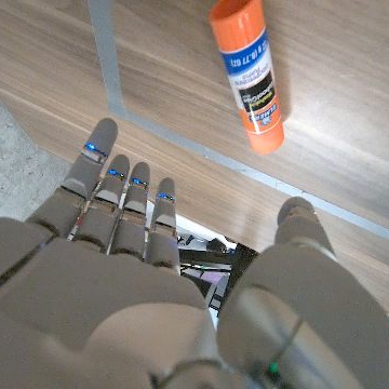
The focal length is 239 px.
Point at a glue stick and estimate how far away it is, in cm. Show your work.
Position in the image: (250, 74)
Opposite edges: (228, 79), (273, 71)
Span in the image = √((273 - 228)² + (79 - 71)²) = 46 px
Physical span ≈ 2.6 cm
Distance from the camera = focal length × physical span / span in the image = 239 × 2.6 / 46 = 13.5 cm
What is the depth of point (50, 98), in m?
0.32
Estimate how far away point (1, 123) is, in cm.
42.4
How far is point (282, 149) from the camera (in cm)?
22.0
